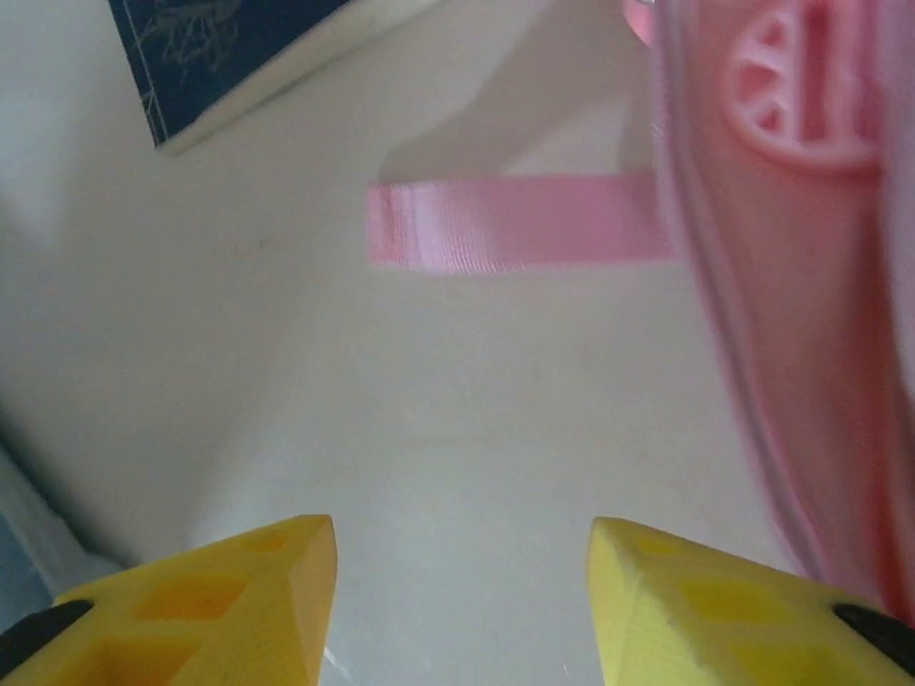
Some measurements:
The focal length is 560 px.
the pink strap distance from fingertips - 10 cm
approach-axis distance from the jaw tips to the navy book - 14 cm
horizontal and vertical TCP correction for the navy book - left: 9 cm; up: 7 cm
